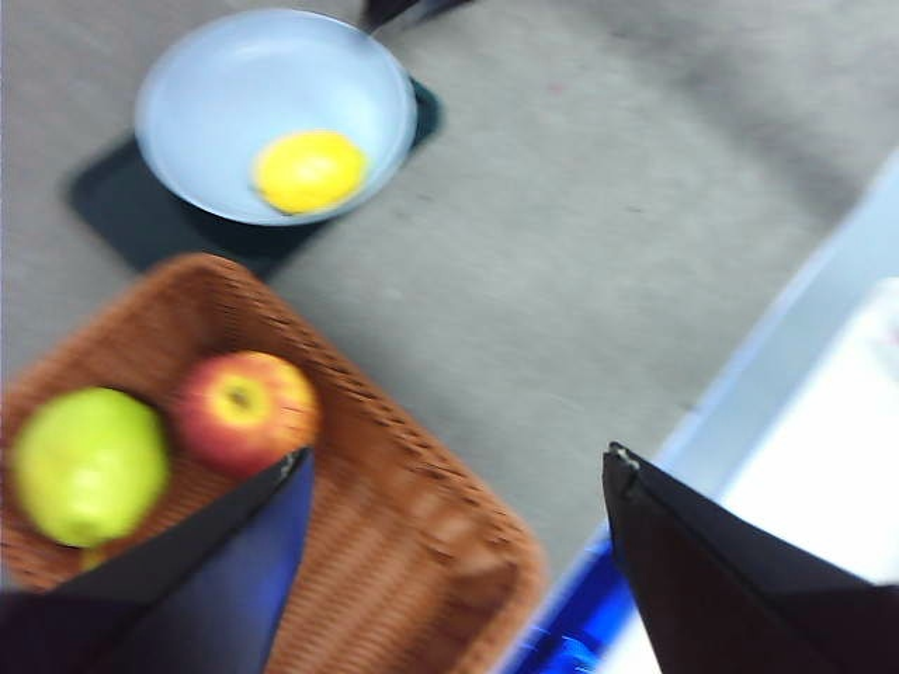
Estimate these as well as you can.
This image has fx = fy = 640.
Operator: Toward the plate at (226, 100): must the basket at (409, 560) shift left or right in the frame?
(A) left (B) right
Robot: A
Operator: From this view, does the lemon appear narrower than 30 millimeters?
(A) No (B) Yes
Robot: A
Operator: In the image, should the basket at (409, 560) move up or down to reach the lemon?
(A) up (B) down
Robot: A
